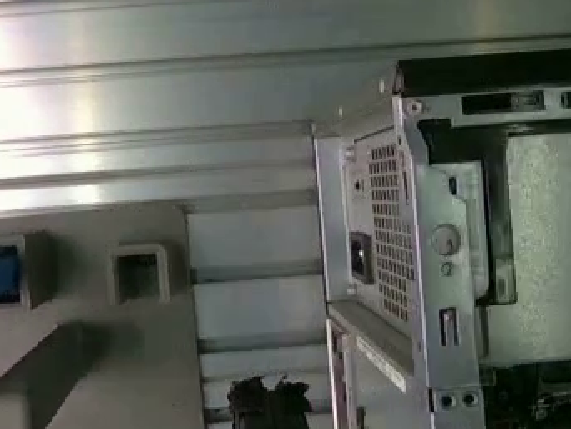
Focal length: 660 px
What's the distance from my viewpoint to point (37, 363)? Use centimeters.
27.2 centimeters.
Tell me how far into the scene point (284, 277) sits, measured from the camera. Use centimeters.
37.4 centimeters.
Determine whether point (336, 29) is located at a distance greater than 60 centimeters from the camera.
No.
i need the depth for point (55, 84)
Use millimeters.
356 millimeters.
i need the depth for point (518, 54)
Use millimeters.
215 millimeters.
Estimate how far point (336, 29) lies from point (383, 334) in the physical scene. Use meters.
0.181 meters.
